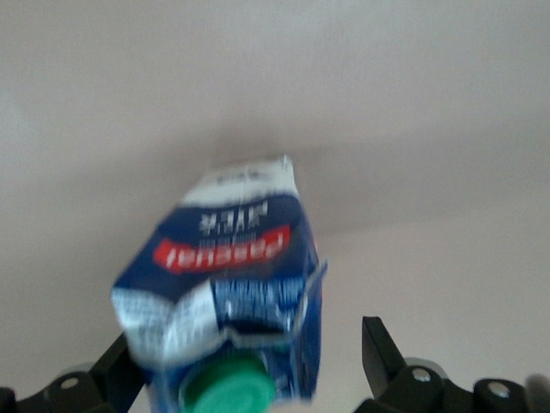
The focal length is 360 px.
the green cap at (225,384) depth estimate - 113 millimetres
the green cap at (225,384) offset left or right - left by 7 millimetres
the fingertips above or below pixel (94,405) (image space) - above
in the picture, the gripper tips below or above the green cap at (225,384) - above
